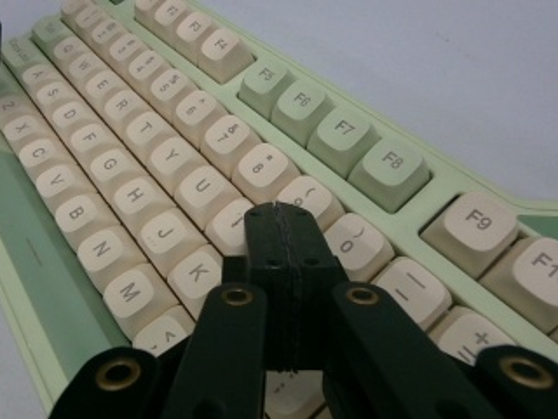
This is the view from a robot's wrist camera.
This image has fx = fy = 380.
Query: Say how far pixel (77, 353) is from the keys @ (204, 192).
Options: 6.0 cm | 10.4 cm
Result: 6.0 cm
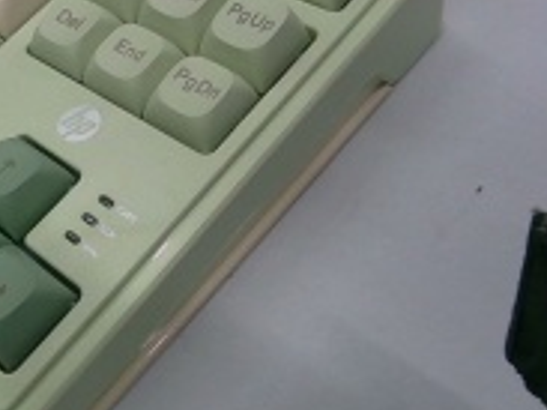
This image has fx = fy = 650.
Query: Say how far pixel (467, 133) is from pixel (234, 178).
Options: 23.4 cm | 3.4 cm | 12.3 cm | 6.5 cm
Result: 6.5 cm
